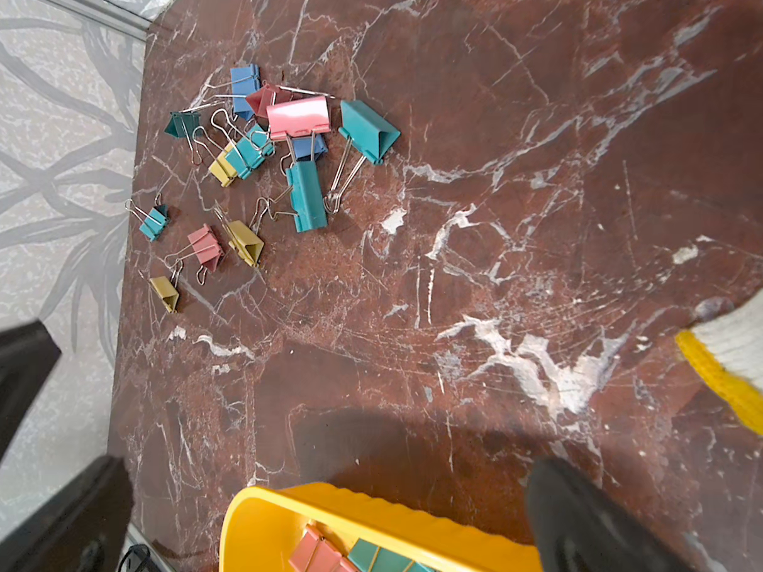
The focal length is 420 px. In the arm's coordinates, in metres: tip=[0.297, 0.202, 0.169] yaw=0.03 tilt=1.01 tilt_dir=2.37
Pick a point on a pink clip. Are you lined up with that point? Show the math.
Pink clip: at (300, 117)
Going straight down, the gripper lands at: (581, 392)
Error right in the image ~ -0.178 m
Error up in the image ~ 0.180 m
Image right, in the arm's axes = (cos(yaw), sin(yaw)) = (cos(0.03), sin(0.03)) = (1.000, 0.030)
Image up, in the arm's axes = (-sin(yaw), cos(yaw)) = (-0.030, 1.000)
Move = error right * image right + error up * image up = -0.178 * (1.000, 0.030) + 0.180 * (-0.030, 1.000) = (-0.183, 0.175) m
New position = tip + move = (0.297, 0.202) + (-0.183, 0.175) = (0.114, 0.377) m
Distance to move = sqrt((-0.183)**2 + 0.175**2) = 0.253 m
Lined up (within 0.02 m)? 0.253 >= 0.02, so no
